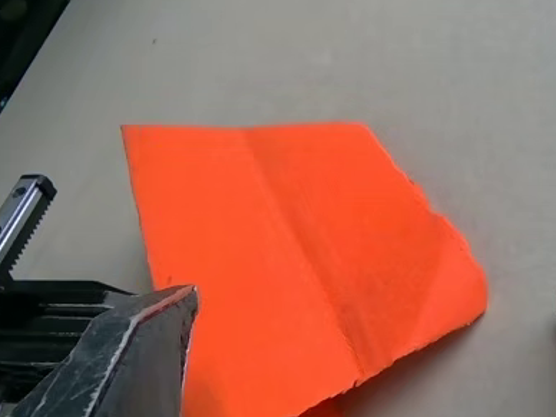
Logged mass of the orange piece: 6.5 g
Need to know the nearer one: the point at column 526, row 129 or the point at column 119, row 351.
The point at column 119, row 351
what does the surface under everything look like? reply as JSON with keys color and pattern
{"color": "grey", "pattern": "plain"}
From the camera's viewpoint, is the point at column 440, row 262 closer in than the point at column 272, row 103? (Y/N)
Y
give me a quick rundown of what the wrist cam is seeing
A bright orange, creased piece of what looks like paper or thin cloth lies on a plain grey surface, with rough edges on its right side. Part of a dark, scuffed gripper comes in from the lower left, overlapping the piece's edge in the view.
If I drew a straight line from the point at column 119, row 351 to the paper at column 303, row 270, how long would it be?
0.065 m
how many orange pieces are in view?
There is one orange piece.
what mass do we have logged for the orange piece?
The logged mass of the orange piece is 6.5 g.
